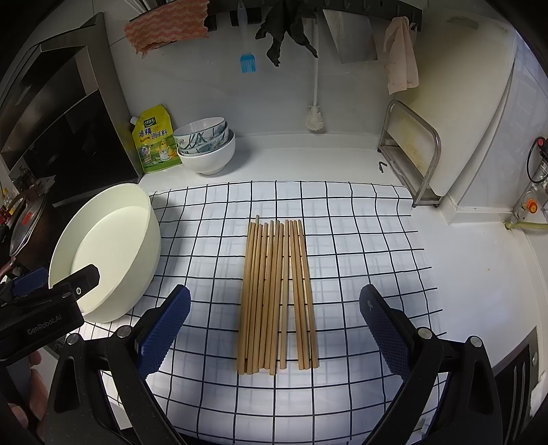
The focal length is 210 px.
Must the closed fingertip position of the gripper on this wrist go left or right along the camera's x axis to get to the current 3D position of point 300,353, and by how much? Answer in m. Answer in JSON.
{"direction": "right", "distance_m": 0.031}

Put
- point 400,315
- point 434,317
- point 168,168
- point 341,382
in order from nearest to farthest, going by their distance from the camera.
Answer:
point 400,315
point 341,382
point 434,317
point 168,168

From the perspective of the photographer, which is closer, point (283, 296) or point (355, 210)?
point (283, 296)

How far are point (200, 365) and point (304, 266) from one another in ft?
0.684

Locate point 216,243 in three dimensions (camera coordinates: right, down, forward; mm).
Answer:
(-98, 18, 346)

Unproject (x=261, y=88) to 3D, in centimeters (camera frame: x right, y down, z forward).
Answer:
(-3.1, -33.1, 39.6)

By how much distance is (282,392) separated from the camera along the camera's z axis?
0.676 feet

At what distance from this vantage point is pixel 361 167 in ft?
1.504

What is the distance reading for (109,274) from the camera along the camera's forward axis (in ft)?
0.947

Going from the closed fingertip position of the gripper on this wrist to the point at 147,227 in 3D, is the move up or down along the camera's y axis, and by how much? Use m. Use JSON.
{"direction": "up", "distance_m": 0.045}

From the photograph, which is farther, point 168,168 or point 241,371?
point 168,168

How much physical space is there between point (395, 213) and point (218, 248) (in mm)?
335

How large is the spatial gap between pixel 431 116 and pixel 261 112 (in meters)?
0.379

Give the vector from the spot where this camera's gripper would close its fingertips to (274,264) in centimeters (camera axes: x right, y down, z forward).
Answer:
(-0.2, 1.0, 18.6)

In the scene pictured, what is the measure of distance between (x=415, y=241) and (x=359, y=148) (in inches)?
12.10

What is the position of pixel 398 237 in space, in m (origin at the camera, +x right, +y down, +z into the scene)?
(0.220, 0.007, 0.330)

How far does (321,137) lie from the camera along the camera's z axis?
48.9 cm

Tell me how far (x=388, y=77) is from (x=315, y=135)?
9.52 inches

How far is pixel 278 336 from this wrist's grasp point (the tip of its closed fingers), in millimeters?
159

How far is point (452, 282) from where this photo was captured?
266 millimetres

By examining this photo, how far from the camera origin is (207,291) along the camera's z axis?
296 millimetres

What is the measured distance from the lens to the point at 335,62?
0.336m

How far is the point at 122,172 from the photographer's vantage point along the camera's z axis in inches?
18.07

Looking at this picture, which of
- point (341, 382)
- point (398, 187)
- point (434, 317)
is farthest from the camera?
point (398, 187)

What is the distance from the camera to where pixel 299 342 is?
24.5cm

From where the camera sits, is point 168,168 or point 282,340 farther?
point 168,168

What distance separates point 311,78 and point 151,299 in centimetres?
54.4
